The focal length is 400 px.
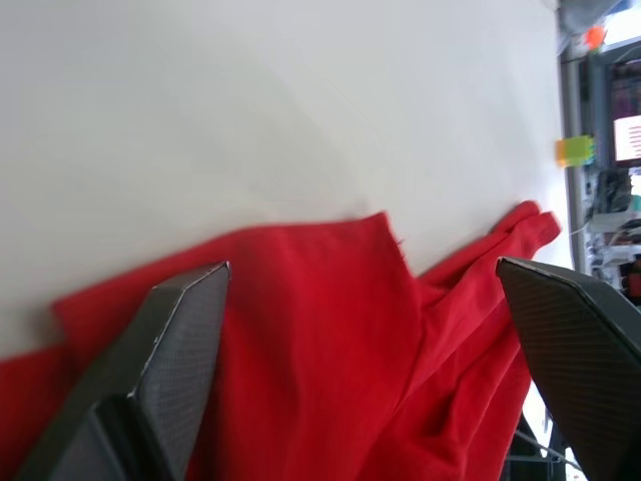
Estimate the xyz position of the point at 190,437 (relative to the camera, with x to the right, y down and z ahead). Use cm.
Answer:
(-2.3, 3.6, 7.1)

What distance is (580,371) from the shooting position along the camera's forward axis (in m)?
0.07

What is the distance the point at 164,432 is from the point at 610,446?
7.0 cm

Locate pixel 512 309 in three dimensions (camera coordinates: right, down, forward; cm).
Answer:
(4.6, 1.6, 9.4)

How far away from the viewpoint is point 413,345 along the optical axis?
13.8 centimetres

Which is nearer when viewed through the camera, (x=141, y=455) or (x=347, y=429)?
(x=141, y=455)

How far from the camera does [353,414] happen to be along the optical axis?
4.14 inches

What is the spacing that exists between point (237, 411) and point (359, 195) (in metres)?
0.10

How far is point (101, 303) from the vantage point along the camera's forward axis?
0.277 feet

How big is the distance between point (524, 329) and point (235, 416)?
67mm

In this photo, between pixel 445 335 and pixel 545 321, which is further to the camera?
pixel 445 335

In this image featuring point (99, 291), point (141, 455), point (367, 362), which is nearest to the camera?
point (141, 455)

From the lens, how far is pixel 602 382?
0.211 ft

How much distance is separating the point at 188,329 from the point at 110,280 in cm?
2.8

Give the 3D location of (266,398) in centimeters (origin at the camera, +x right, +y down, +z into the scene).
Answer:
(-1.2, 3.6, 9.0)

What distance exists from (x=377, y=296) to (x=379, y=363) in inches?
0.85

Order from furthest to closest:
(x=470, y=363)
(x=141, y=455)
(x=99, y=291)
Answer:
(x=470, y=363) > (x=99, y=291) > (x=141, y=455)

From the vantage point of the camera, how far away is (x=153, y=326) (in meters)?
0.06

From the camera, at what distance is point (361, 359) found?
117mm

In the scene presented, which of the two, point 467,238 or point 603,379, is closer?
point 603,379

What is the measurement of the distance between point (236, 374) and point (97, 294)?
0.115ft

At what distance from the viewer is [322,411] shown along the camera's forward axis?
97 millimetres

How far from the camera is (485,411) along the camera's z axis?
0.613 ft
